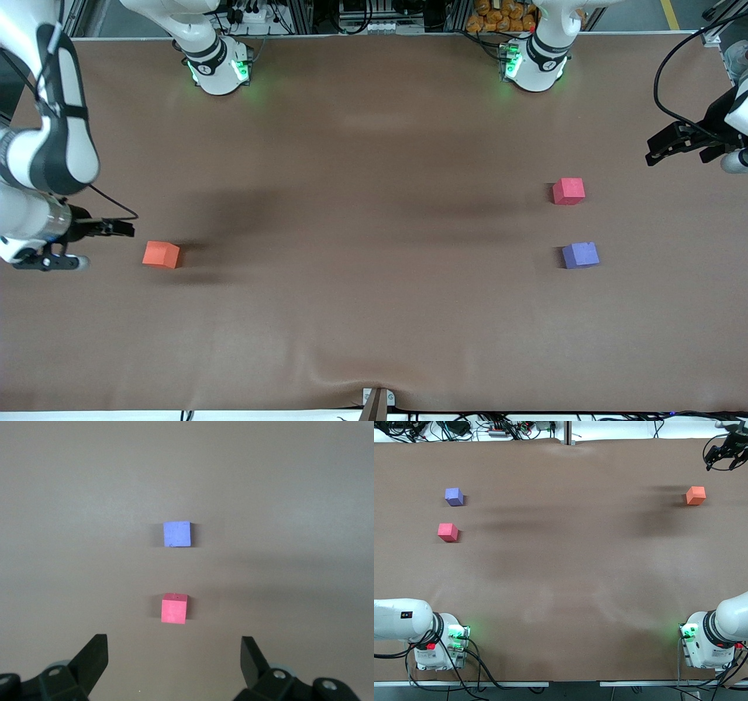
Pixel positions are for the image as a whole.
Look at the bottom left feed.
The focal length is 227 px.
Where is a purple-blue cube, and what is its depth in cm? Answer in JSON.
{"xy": [177, 533], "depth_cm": 53.2}
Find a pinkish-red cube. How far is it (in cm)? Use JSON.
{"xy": [174, 608], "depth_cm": 55.7}
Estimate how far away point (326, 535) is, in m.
0.576
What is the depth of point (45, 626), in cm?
63.7
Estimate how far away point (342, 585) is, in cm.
59.2
